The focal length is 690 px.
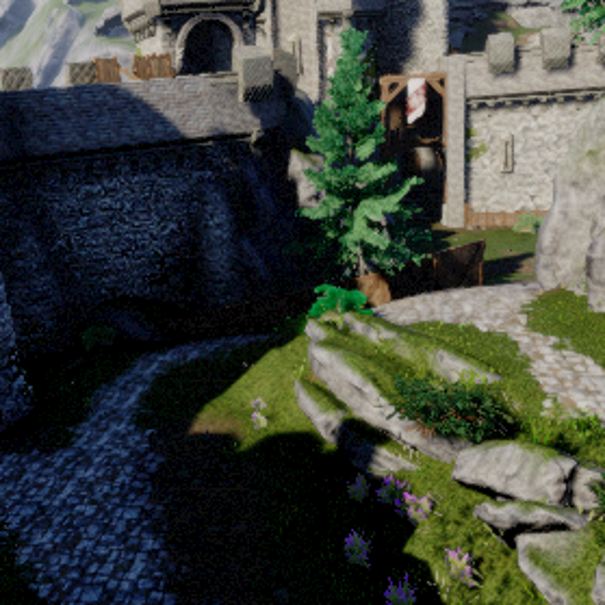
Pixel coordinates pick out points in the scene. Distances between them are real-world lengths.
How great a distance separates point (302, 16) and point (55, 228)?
85.4 feet

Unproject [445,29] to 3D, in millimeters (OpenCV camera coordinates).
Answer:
(9512, -19161, 49420)

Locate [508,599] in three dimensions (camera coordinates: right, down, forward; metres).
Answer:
(3.53, 5.27, 13.48)

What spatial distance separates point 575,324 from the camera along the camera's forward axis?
21506 mm

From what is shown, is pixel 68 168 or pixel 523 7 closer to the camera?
pixel 68 168

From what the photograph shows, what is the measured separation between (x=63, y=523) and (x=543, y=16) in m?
77.6

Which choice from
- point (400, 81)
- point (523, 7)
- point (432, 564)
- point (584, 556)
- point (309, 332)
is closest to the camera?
point (584, 556)

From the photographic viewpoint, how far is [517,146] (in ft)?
150

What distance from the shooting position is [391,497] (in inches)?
647

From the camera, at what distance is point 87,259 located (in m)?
28.8

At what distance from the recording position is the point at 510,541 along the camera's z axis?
552 inches

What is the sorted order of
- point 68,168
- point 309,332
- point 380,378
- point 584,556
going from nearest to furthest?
point 584,556 < point 380,378 < point 309,332 < point 68,168

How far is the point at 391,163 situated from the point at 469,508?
50.0 ft

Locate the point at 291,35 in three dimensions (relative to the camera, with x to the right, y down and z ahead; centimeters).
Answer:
(-102, -1800, 4606)

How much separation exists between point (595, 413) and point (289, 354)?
990cm

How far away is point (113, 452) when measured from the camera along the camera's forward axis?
772 inches

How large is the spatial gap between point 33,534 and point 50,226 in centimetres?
1513

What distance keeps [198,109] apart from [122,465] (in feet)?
52.7

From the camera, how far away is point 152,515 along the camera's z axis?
16747 mm

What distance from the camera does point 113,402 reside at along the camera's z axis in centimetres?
2295

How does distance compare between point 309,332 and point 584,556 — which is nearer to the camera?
point 584,556

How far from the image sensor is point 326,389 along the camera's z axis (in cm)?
2111
